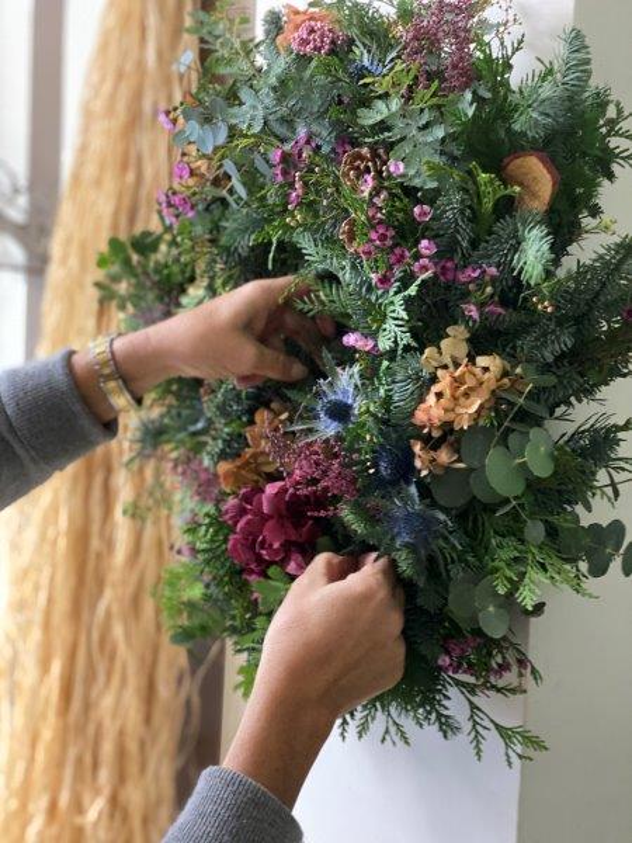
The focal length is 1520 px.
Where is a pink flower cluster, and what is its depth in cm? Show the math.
Position in the image: (271, 530)
Edges: (257, 488), (291, 575)
Apparent size = sqrt((291 - 257)^2 + (575 - 488)^2) = 93 px
Real size: about 6.7 cm
Distance = focal length * real size / apparent size = 1520 * 6.7 / 93 = 109.5 cm
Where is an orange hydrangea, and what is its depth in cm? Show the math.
Position in the image: (462, 395)
Edges: (419, 426), (504, 364)
Apparent size = sqrt((504 - 419)^2 + (426 - 364)^2) = 105 px
Real size: about 6.7 cm
Distance = focal length * real size / apparent size = 1520 * 6.7 / 105 = 97.0 cm
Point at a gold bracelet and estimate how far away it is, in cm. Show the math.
Position in the image: (111, 375)
Edges: (97, 337), (125, 412)
Apparent size = sqrt((125 - 97)^2 + (412 - 337)^2) = 80 px
Real size: about 6.7 cm
Distance = focal length * real size / apparent size = 1520 * 6.7 / 80 = 127.3 cm
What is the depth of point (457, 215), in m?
0.98
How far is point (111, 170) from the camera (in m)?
1.62
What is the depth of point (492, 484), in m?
0.96
